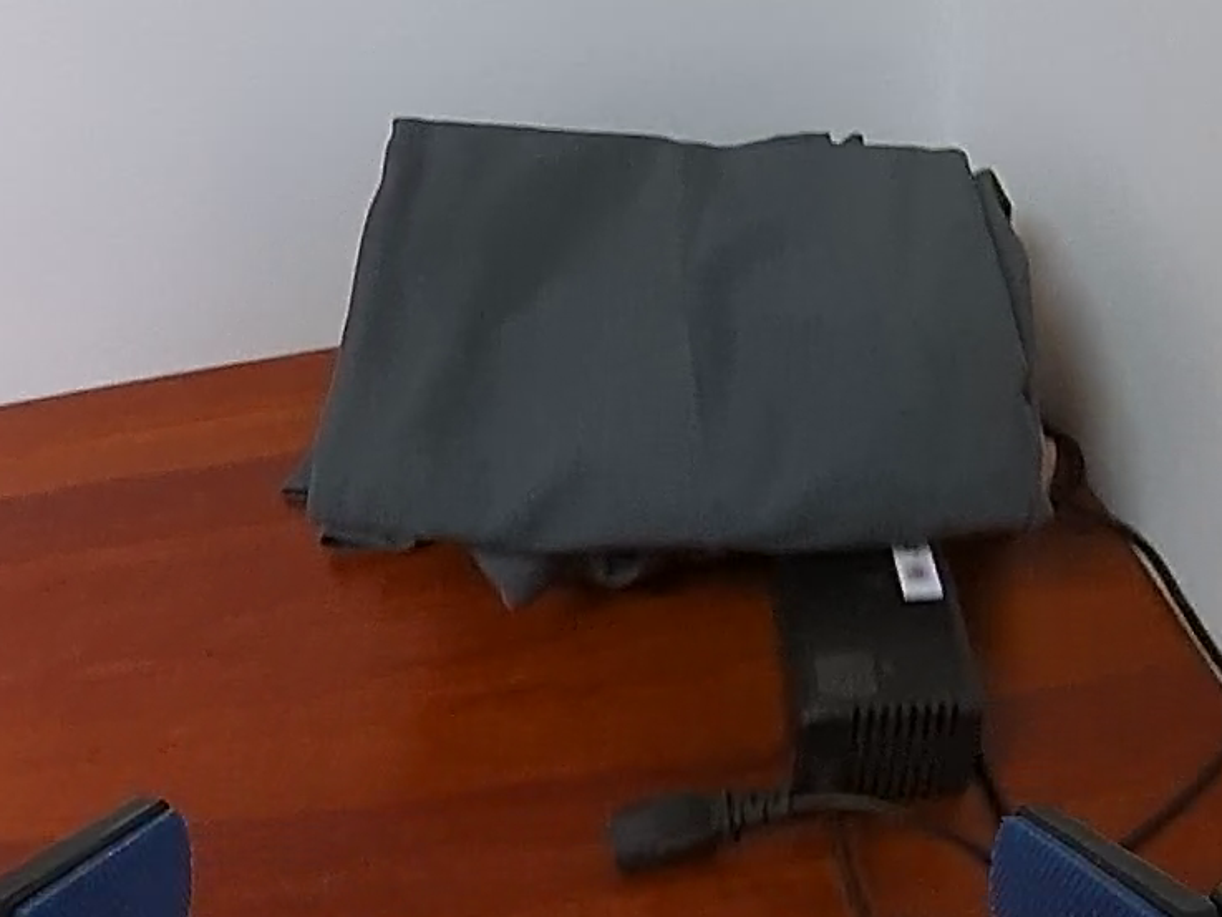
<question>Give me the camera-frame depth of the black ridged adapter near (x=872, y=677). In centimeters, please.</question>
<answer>38.9 centimeters</answer>
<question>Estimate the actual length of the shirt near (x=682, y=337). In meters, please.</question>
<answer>0.266 meters</answer>
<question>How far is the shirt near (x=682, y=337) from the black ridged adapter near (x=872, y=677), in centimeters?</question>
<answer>14.2 centimeters</answer>
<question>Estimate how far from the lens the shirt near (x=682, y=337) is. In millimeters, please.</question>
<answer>446 millimeters</answer>
